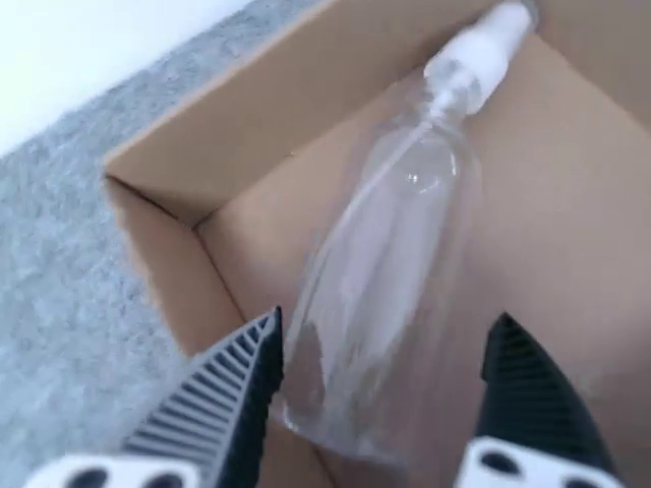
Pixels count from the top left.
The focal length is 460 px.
The point at (254, 179) from the point at (618, 269), distance?
[A] 13.7 cm
[B] 60.2 cm
[C] 28.8 cm
=> [A]
Measure the point at (479, 189) to the point at (614, 193), straight line.
[A] 2.4 cm
[B] 4.4 cm
[C] 8.1 cm
[D] 1.3 cm
=> [B]
How distant is the point at (628, 236) from the point at (589, 329)?
[A] 5.1 cm
[B] 3.4 cm
[C] 7.6 cm
=> [B]
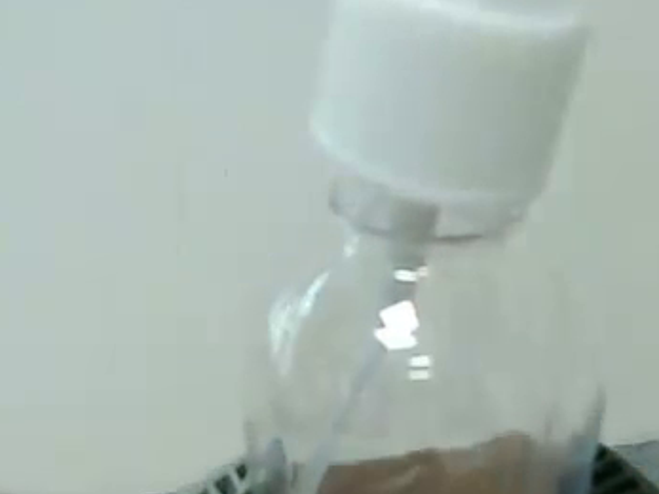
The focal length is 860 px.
The point at (67, 276) from the point at (551, 287), distance?
[A] 30.9 cm
[B] 15.4 cm
[C] 7.7 cm
[D] 61.7 cm
=> [A]
Measure the point at (97, 114) to the point at (621, 437), straight line.
[A] 82.1 cm
[B] 58.2 cm
[C] 41.3 cm
[D] 115.8 cm
=> [C]
How distant is the point at (65, 251) from the point at (141, 149)?
[A] 15.5 cm
[B] 7.7 cm
=> [B]
